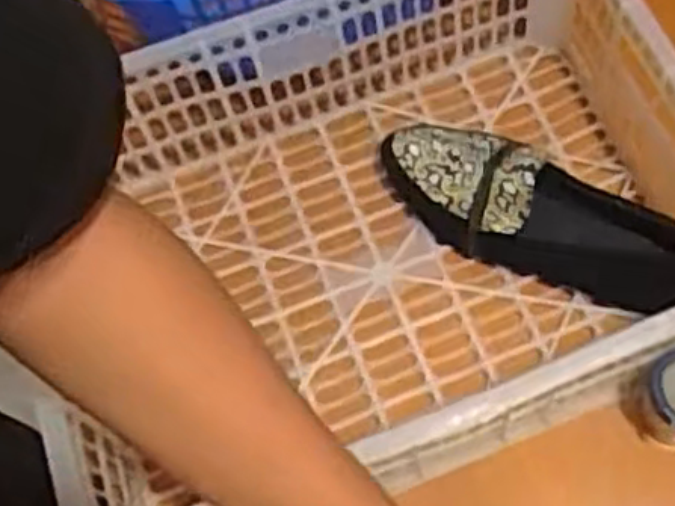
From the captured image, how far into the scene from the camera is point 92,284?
0.439m

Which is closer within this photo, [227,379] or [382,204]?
[227,379]

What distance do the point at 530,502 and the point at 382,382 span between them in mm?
130

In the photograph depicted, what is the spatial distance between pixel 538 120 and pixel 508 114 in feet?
0.080

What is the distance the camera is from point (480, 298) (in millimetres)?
722

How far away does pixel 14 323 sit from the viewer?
43.3cm

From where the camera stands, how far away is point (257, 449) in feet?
1.553

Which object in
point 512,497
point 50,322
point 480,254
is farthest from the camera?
point 480,254

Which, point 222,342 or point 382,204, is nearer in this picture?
point 222,342

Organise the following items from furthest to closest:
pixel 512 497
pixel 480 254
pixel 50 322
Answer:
pixel 480 254
pixel 512 497
pixel 50 322

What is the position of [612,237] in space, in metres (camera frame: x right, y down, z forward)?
(0.196, -0.011, 0.700)

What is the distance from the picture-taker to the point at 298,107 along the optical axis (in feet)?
2.651

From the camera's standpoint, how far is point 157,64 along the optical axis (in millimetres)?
695

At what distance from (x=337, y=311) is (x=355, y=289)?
2.2 centimetres

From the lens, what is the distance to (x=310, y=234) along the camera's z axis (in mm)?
760

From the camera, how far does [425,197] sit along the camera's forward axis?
733mm

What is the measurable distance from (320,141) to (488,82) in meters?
0.144

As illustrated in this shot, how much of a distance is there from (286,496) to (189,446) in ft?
0.170

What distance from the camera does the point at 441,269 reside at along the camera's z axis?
73.3 cm

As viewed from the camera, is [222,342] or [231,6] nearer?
[222,342]

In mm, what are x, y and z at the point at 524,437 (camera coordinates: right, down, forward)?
(128, 126, 678)

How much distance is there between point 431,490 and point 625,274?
0.654 feet

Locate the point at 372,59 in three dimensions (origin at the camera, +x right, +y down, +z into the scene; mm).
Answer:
(28, -152, 784)
